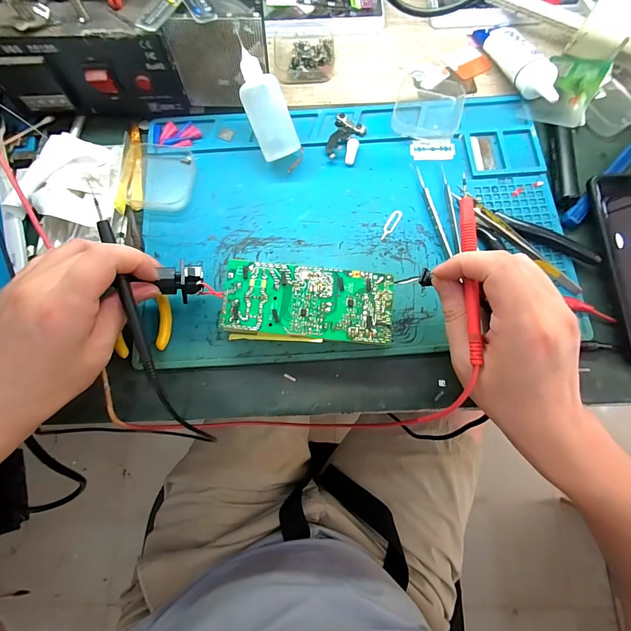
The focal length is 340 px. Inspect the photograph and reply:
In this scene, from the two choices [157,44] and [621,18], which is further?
[621,18]

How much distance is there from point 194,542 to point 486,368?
14.91 inches

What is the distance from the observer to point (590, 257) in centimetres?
29.1

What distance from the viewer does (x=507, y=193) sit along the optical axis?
316mm

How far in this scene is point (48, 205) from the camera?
0.933ft

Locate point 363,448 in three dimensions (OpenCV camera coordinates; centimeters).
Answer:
(7.4, 20.4, 53.3)

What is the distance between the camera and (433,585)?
44.5 centimetres

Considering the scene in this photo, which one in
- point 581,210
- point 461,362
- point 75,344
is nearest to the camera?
point 75,344

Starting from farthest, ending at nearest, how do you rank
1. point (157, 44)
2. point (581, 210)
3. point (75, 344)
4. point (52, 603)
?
point (52, 603) → point (581, 210) → point (157, 44) → point (75, 344)

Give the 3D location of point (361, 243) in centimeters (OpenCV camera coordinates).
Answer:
(4.1, -6.6, 30.2)

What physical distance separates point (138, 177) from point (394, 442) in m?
0.48

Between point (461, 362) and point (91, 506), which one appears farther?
point (91, 506)

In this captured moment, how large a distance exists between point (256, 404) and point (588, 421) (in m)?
0.23

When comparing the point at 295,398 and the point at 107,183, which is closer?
the point at 295,398

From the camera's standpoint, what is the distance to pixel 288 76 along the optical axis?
347 mm

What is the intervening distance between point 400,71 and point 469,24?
0.10 m

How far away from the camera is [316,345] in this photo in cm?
28.0

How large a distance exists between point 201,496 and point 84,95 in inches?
17.53

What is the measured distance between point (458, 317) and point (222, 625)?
326 mm

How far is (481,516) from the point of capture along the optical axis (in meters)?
0.98

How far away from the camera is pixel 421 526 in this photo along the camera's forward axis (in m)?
0.46

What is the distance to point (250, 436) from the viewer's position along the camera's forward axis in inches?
17.48

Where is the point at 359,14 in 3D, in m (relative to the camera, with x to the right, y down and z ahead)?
(0.048, -0.335, 0.363)
